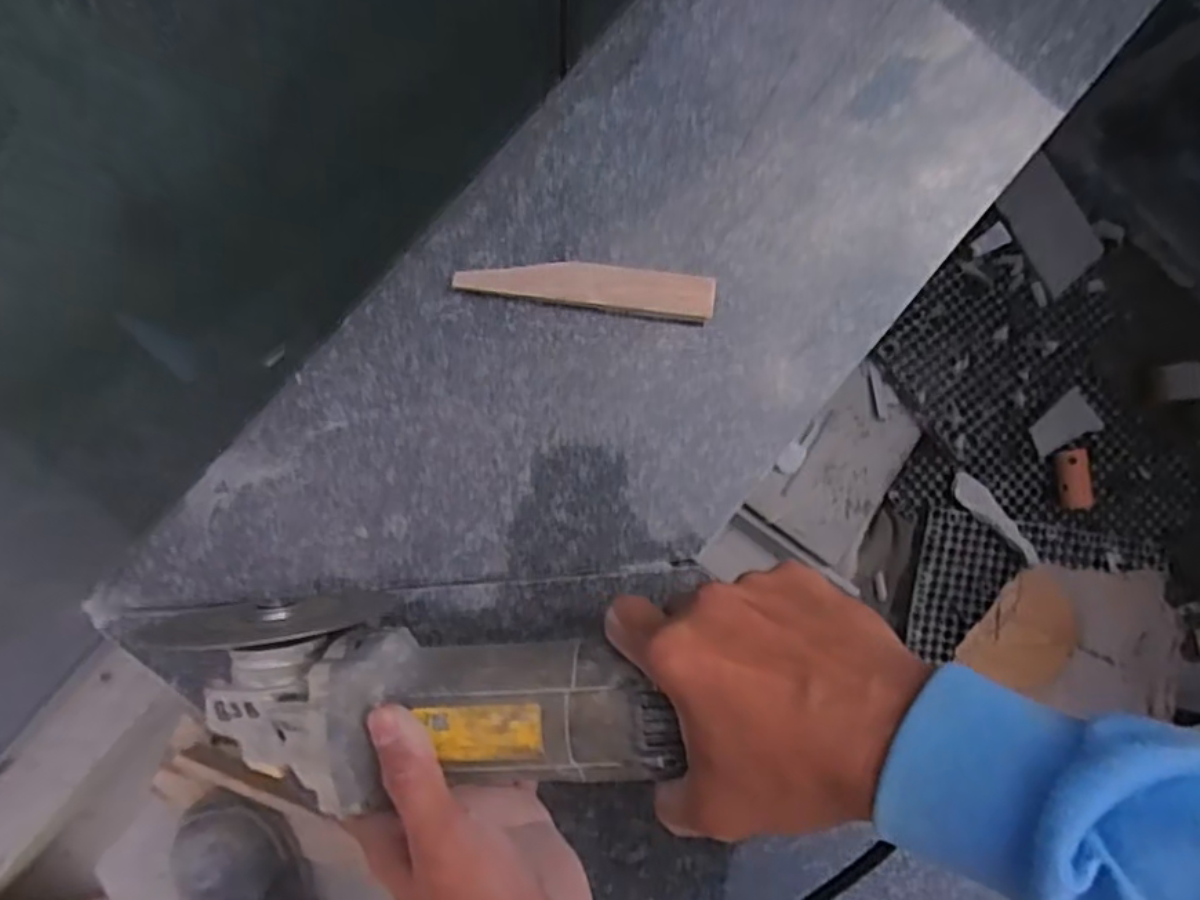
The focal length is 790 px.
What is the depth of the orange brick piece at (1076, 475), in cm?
154.7
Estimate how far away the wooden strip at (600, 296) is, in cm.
41.7
